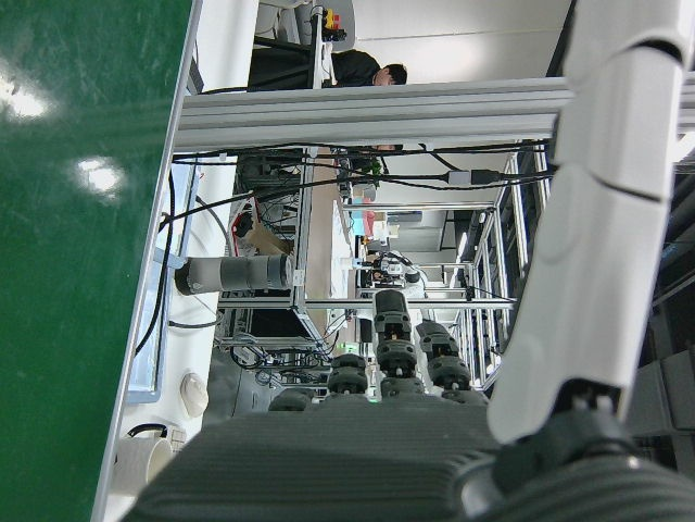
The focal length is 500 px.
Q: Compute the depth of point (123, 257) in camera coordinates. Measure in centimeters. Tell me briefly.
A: The z-distance from the camera to point (123, 257) is 31.9 centimeters.
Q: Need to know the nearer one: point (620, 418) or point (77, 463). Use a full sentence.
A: Looking at point (620, 418) and point (77, 463), what sits nearer the lens is point (620, 418).
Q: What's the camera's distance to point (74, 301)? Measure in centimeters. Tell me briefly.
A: Point (74, 301) sits 26.9 centimeters from the camera.
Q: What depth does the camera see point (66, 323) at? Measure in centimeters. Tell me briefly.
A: The scene depth at point (66, 323) is 26.2 centimeters.
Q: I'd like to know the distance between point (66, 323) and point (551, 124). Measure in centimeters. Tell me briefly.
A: The distance separating point (66, 323) and point (551, 124) is roughly 46.9 centimeters.
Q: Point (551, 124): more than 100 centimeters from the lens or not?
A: No.
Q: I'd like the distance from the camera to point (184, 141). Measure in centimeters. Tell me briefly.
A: Looking through the camera, point (184, 141) is about 56.9 centimeters away.
